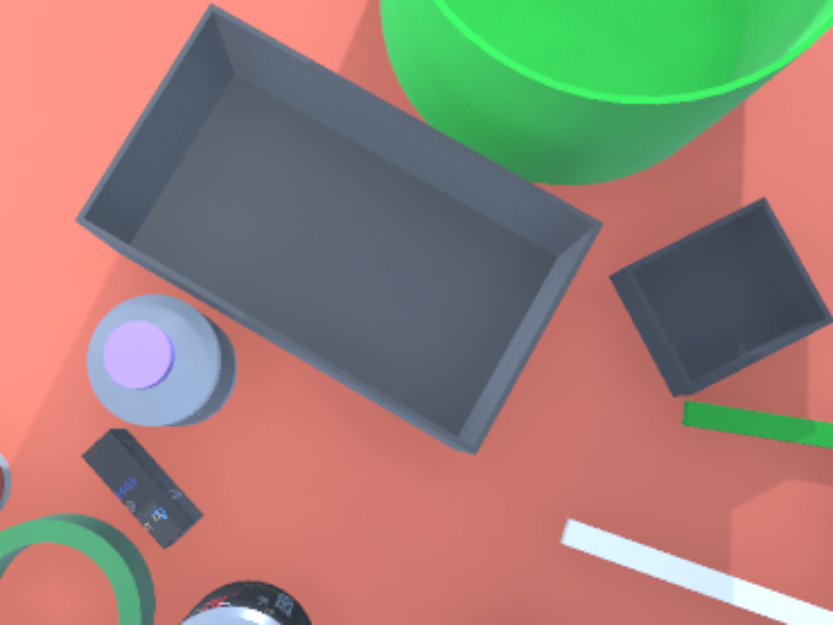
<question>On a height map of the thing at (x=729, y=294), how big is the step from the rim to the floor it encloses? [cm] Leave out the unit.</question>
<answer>3.8</answer>
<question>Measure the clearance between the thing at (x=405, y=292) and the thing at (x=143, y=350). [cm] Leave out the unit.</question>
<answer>0.6</answer>
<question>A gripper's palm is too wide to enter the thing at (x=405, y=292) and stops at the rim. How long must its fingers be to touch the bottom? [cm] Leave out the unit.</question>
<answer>11.5</answer>
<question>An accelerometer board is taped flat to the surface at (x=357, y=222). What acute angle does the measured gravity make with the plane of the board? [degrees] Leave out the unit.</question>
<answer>90</answer>
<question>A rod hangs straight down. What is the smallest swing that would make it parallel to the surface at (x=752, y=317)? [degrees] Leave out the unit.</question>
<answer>90</answer>
